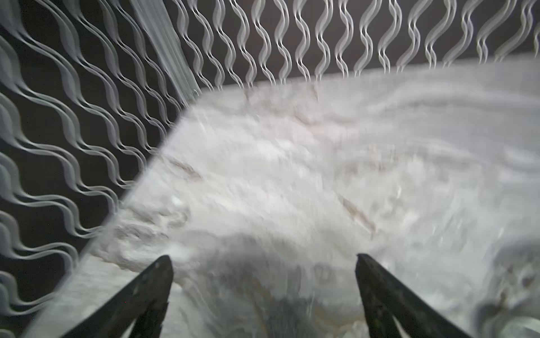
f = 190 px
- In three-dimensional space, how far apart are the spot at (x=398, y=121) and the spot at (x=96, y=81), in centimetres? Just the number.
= 45.7
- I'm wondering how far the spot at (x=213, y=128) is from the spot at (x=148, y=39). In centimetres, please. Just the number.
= 23.8
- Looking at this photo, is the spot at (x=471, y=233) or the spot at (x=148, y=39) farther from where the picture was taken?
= spot at (x=148, y=39)
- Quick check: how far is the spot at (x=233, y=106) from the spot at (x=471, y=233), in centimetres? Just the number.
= 36.2
